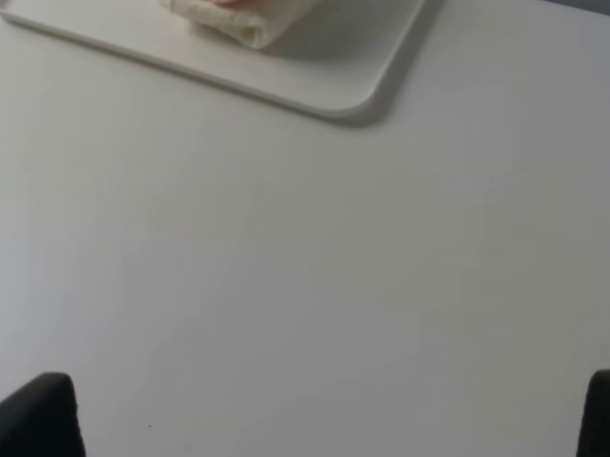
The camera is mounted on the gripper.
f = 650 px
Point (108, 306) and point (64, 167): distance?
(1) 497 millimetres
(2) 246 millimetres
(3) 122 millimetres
3
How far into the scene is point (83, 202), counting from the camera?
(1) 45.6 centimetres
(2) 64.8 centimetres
1
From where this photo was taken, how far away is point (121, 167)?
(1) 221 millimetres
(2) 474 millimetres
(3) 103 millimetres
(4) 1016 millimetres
2
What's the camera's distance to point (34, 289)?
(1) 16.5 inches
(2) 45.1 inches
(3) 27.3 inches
1
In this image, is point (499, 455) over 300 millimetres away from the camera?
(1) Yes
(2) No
1
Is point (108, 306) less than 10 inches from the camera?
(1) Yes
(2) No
2
